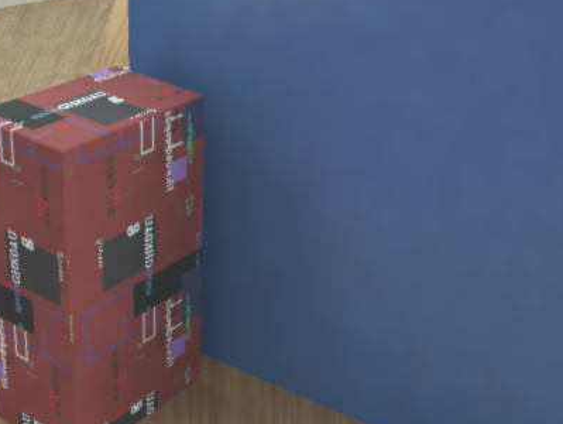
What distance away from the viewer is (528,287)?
0.464 metres

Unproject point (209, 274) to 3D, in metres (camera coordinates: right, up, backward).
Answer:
(-0.040, -0.035, -0.576)

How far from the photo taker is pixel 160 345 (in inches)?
21.28

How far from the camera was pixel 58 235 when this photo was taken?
0.459 meters

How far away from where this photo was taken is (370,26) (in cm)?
45.9

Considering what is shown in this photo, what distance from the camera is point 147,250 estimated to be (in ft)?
1.661

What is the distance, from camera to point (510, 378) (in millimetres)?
489

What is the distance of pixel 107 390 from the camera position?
0.517 metres

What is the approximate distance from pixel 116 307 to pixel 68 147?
0.096 m

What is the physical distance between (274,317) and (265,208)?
0.065m

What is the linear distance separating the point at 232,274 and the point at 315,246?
6.3 centimetres

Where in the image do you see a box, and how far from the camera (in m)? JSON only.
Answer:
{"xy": [91, 253], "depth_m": 0.473}

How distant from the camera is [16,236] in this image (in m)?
0.480

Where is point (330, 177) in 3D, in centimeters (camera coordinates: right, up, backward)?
(2.5, 1.7, -50.4)
